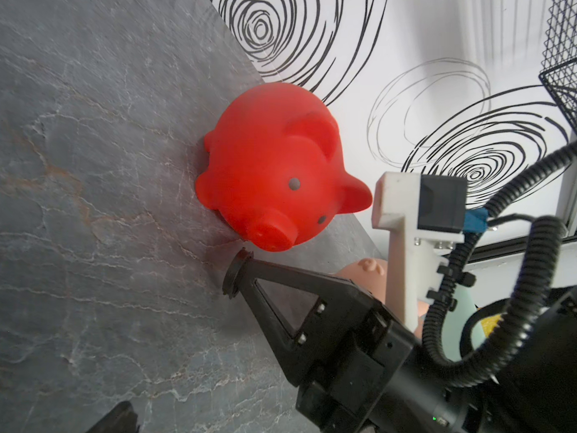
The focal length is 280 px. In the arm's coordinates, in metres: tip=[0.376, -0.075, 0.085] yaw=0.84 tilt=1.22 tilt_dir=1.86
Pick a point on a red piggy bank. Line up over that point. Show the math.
Red piggy bank: pixel (277, 183)
Spot straight below the gripper: (128, 400)
Error right in the picture ≈ 0.029 m
Error up in the picture ≈ 0.109 m
Picture right, in the arm's axes = (cos(yaw), sin(yaw)) = (cos(0.84), sin(0.84)) = (0.667, 0.745)
Picture up, in the arm's axes = (-sin(yaw), cos(yaw)) = (-0.745, 0.667)
Move = error right × picture right + error up × picture up = 0.029 × (0.667, 0.745) + 0.109 × (-0.745, 0.667) = (-0.062, 0.094) m
Goal = tip + move = (0.376, -0.075) + (-0.062, 0.094) = (0.314, 0.019) m
Distance to move = √((-0.062)² + 0.094²) = 0.113 m
Lined up to begin with (within 0.02 m)? 0.113 ≥ 0.02, so no
